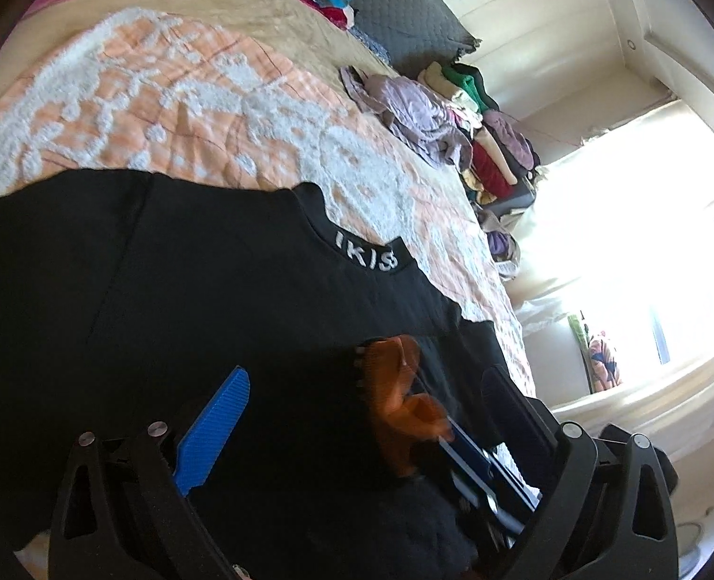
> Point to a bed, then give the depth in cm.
<175, 106>, 16 cm
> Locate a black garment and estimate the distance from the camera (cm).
<198, 281>, 13 cm
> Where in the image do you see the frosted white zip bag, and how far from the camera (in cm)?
no frosted white zip bag in this image
